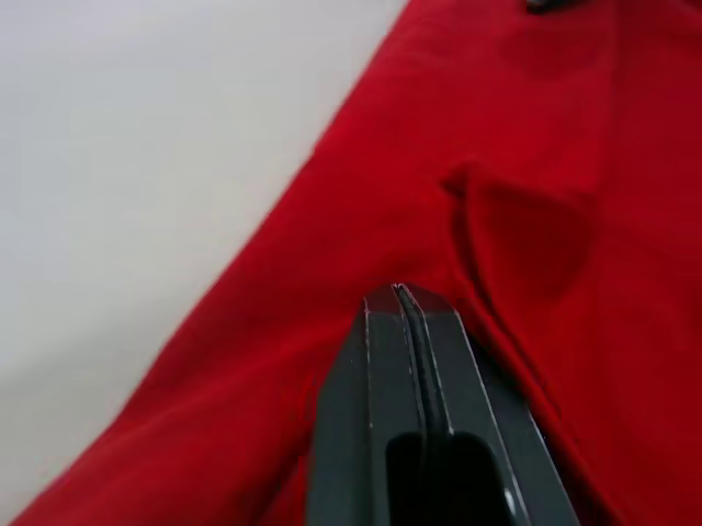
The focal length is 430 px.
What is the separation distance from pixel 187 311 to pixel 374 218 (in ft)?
0.176

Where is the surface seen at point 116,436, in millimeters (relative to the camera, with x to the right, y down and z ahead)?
(-47, 35, 86)

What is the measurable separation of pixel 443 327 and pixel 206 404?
48 millimetres

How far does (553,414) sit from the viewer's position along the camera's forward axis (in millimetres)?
78

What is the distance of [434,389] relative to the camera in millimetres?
60

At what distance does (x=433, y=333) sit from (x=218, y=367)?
0.048 meters

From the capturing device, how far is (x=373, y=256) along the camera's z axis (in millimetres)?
102

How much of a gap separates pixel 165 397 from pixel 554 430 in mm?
74

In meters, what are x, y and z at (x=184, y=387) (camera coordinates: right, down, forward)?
(-0.034, 0.026, 0.088)

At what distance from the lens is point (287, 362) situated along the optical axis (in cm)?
9.0

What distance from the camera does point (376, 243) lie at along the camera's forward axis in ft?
0.341

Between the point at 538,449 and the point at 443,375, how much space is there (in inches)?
0.60

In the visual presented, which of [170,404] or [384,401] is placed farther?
[170,404]

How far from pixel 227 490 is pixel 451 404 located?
43 mm

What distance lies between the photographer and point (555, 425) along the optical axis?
0.076m

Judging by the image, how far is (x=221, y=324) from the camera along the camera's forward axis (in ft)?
0.315

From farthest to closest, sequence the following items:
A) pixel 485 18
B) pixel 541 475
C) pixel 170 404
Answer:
pixel 485 18 > pixel 170 404 > pixel 541 475

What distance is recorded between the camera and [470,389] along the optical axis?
0.198 feet

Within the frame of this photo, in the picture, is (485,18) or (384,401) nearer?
(384,401)

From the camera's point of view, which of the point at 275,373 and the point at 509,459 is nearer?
the point at 509,459

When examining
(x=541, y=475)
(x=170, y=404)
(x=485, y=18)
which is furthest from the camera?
(x=485, y=18)

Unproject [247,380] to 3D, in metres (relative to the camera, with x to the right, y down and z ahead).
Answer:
(-0.021, 0.024, 0.087)

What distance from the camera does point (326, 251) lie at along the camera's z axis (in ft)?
0.348
